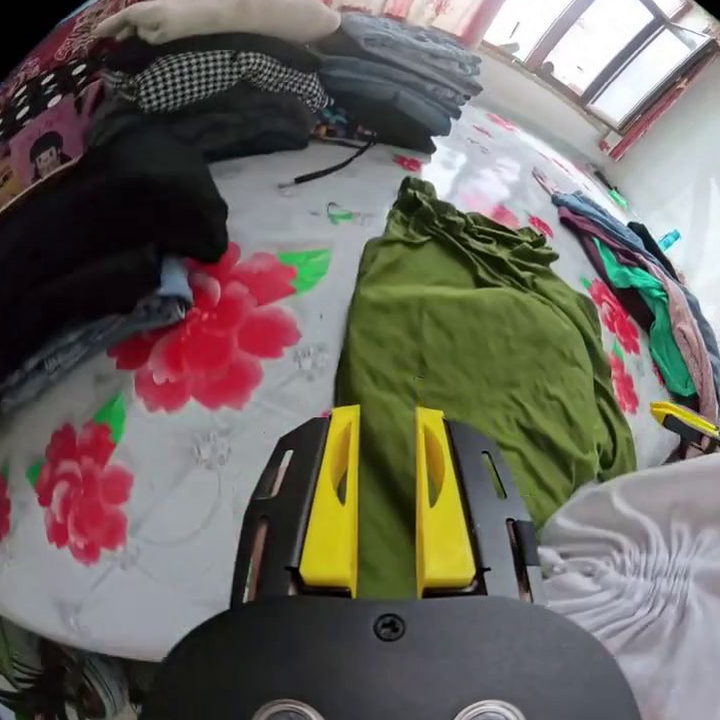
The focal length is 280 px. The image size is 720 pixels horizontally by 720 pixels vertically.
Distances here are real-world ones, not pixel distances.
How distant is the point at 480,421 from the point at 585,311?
328 millimetres

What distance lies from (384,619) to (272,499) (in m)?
0.05

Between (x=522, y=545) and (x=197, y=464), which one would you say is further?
(x=197, y=464)

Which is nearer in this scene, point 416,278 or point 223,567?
point 223,567

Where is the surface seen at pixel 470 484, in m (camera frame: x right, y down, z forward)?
(0.034, 0.038, 0.076)

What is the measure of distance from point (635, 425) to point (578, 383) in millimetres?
205

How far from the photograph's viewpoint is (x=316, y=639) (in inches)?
1.41

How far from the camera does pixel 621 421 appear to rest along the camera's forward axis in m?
0.30

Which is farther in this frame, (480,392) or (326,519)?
(480,392)

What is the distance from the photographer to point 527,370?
0.30 metres

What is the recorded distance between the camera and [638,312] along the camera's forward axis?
48.4cm

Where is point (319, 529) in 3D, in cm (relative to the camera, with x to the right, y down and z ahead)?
(-1.2, 4.5, 6.6)

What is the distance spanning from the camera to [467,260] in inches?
14.60

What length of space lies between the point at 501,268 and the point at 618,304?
1.386 ft

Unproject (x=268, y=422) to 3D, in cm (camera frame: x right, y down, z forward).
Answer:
(-7.8, 5.0, 22.5)

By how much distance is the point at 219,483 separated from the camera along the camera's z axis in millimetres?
194

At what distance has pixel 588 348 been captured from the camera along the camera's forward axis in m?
0.35

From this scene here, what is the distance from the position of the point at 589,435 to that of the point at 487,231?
352mm

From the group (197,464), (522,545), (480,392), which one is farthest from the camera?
(480,392)

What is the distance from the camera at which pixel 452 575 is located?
2.01 inches

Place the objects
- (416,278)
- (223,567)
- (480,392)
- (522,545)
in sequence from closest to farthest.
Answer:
(522,545)
(223,567)
(480,392)
(416,278)

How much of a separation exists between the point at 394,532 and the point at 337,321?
0.20 m

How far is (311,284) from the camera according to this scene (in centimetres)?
29.8
